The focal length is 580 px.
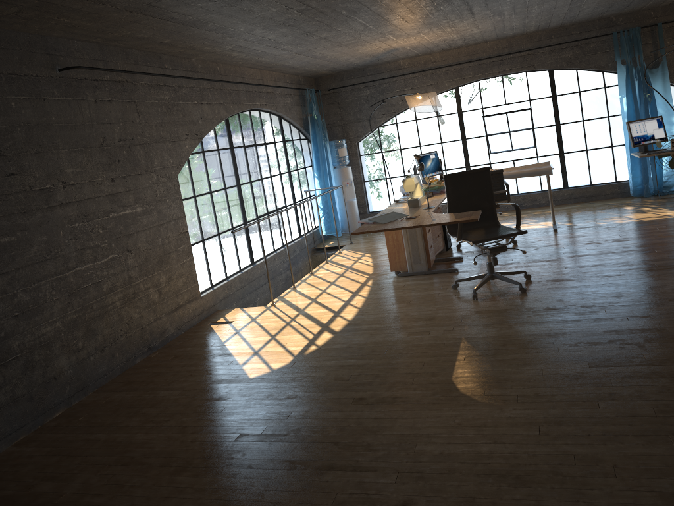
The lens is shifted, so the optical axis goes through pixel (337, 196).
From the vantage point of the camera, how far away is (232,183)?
33.8m

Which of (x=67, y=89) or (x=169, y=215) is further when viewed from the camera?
(x=169, y=215)

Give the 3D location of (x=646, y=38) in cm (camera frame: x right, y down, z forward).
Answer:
(421, -215, 791)

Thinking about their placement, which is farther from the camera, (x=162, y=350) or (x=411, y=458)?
(x=162, y=350)

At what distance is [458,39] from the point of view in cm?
770

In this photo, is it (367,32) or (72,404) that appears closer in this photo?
(72,404)

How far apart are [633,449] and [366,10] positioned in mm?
3854

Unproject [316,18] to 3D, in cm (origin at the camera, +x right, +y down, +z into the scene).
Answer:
(-17, -153, 498)

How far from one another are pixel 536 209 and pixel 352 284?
386cm

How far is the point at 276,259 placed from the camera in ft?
23.6

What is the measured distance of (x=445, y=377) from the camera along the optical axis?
3.37 metres

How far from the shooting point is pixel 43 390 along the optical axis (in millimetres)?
3691

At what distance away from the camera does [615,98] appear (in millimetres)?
18120

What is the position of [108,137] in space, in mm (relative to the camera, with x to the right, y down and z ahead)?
(-1799, -465, 4571)

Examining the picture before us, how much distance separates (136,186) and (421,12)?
305cm

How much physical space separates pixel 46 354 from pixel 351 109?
6394 mm

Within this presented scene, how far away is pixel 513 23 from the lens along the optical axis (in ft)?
23.3

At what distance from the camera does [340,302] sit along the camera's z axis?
209 inches

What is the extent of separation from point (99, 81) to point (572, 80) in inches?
717

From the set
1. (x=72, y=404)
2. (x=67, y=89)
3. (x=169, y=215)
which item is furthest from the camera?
(x=169, y=215)

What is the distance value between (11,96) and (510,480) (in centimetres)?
361

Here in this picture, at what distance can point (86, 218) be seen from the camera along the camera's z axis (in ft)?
13.9

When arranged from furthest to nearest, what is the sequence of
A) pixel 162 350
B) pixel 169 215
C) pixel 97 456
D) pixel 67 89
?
pixel 169 215
pixel 162 350
pixel 67 89
pixel 97 456
